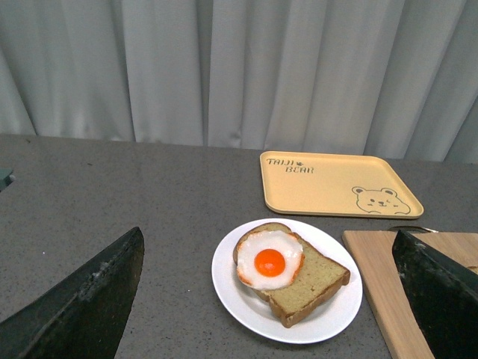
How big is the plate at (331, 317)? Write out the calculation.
True size ≈ 19.7 cm
Edge pixels: (213, 256), (359, 305)
Size in pixels = sqrt((359 - 213)^2 + (305 - 256)^2) = 154 px
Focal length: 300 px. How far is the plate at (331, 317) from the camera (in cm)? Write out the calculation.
Distance = focal length * true size / size in pixels = 300 * 19.7 / 154 = 38.4 cm
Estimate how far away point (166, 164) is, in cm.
67.8
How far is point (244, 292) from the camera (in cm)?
38.6
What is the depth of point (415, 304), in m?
0.087
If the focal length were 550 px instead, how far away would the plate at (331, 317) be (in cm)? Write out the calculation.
Distance = focal length * true size / size in pixels = 550 * 19.7 / 154 = 70.4 cm
